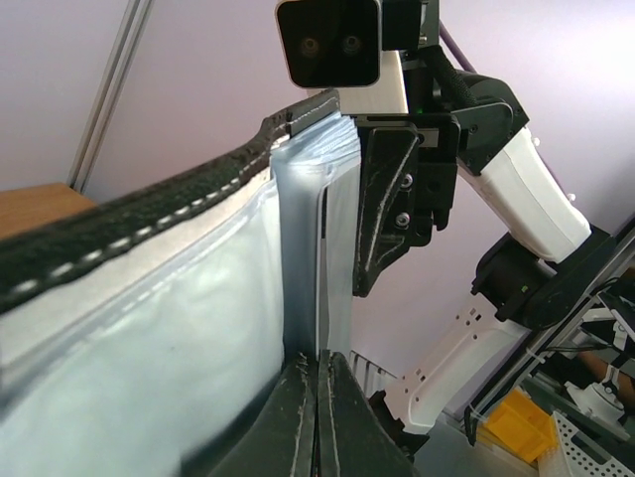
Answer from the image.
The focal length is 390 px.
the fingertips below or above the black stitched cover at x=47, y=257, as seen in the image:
Below.
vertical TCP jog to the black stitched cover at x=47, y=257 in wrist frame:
52mm up.
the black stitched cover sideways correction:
29mm left.
